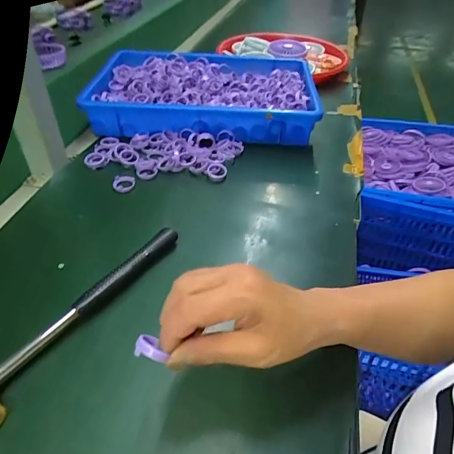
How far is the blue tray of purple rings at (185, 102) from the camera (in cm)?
63.5
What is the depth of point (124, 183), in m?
0.489
